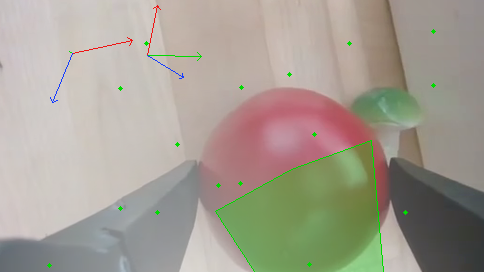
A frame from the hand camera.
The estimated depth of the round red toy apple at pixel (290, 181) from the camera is 8.6 cm.
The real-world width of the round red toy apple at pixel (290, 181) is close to 5.6 cm.
